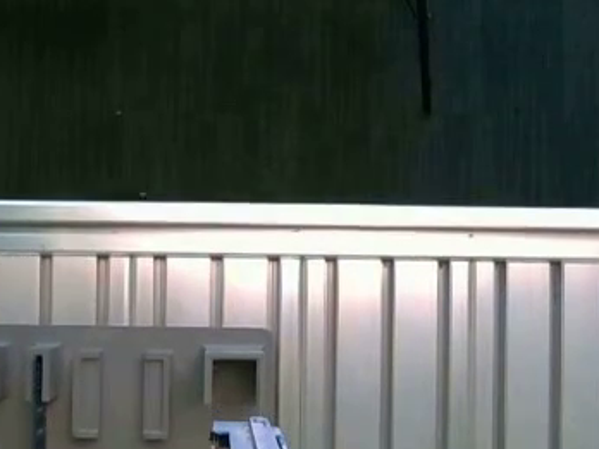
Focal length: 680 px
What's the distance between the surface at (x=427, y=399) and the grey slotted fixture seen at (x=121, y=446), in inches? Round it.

8 in

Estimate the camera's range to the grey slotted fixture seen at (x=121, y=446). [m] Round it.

0.44 m

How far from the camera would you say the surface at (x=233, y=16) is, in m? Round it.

1.33 m

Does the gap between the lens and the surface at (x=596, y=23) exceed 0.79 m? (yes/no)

Yes

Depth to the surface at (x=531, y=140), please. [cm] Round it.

137 cm

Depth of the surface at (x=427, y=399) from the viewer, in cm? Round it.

48 cm

